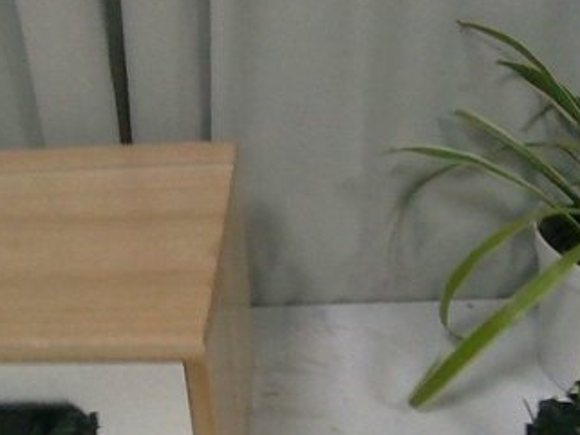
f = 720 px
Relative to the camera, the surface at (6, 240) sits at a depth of 44 centimetres.
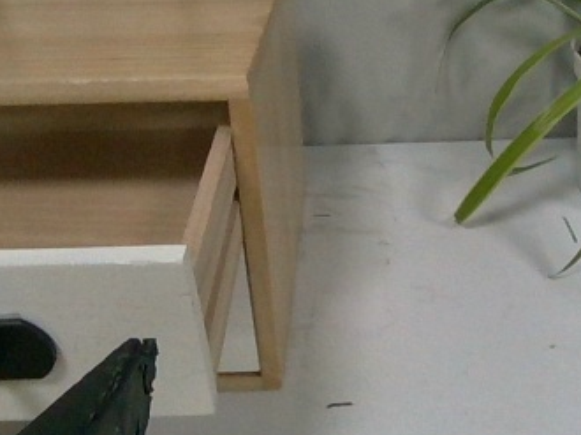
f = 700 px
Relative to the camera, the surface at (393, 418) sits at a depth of 42 centimetres.
